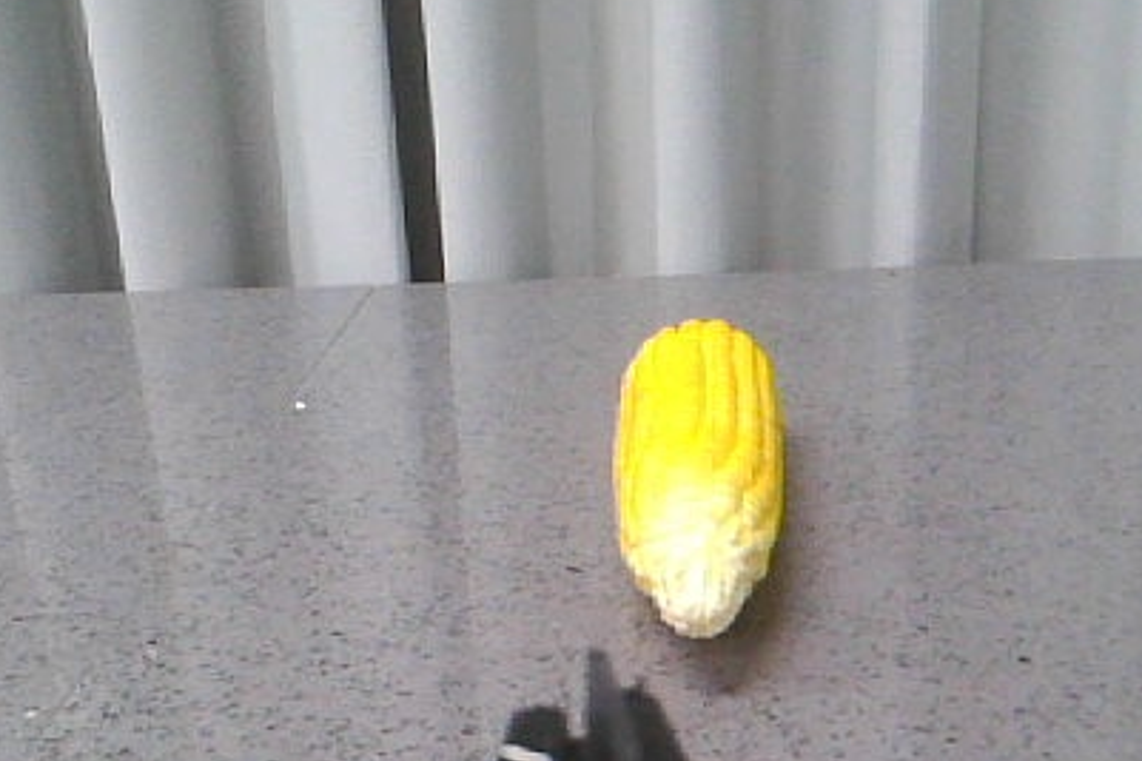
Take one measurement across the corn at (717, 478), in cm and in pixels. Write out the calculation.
Physical size ≈ 4.7 cm
Edges: (613, 478), (784, 478)
Size in the image = 784 − 613 = 171 px
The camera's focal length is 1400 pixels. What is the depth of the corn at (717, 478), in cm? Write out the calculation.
Depth = focal length × physical size / size in the image = 1400 × 4.7 / 171 = 38.5 cm
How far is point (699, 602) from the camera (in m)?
0.328
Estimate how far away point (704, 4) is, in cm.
68.5
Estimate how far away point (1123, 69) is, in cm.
70.3
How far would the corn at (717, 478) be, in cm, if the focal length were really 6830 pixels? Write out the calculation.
Depth = focal length × physical size / size in the image = 6830 × 4.7 / 171 = 187.7 cm
